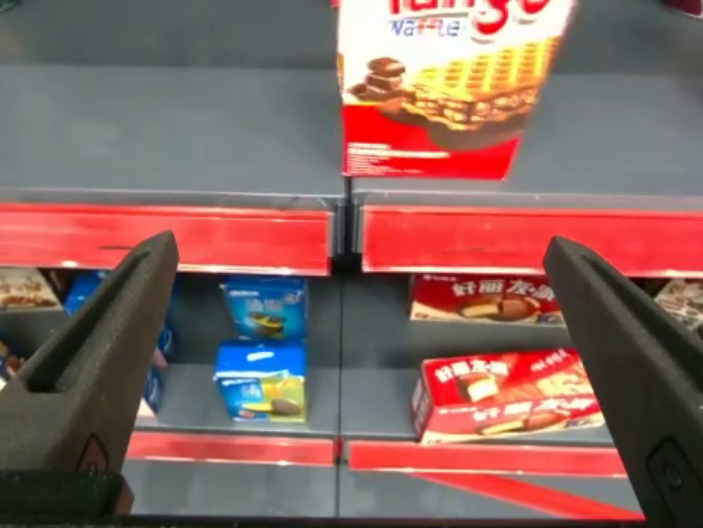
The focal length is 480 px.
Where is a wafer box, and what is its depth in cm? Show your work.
Location: (444, 60)
Edge pixels: (340, 89), (541, 89)
Size in the image = 541 - 340 = 201 px
Physical size ≈ 9.7 cm
Distance = focal length × physical size / size in the image = 480 × 9.7 / 201 = 23.2 cm
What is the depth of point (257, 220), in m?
0.272
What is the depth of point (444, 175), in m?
0.271
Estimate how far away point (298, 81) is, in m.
0.365
